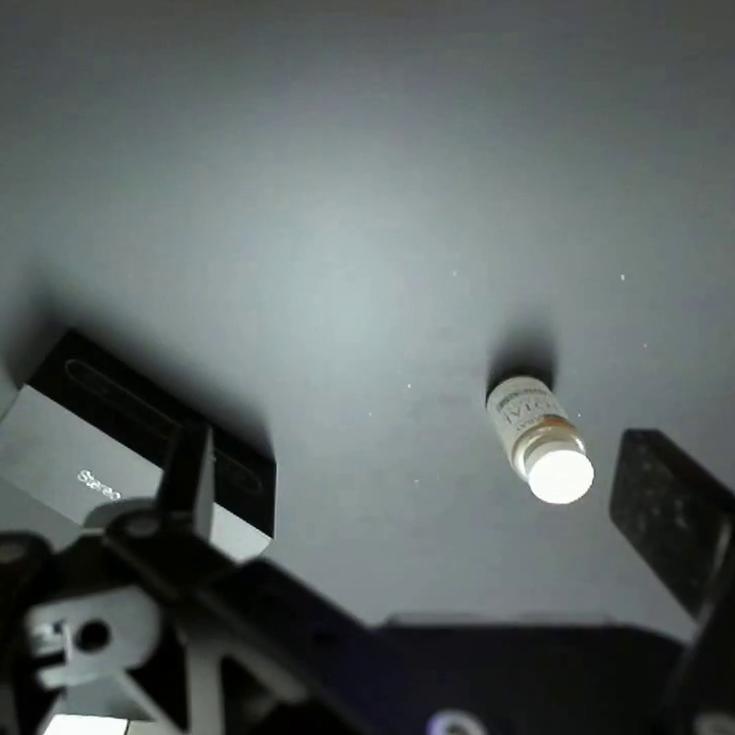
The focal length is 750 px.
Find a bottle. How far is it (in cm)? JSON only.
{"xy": [543, 445], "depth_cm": 49.3}
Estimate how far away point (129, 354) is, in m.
0.580
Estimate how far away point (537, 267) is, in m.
0.543
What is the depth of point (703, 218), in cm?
52.5
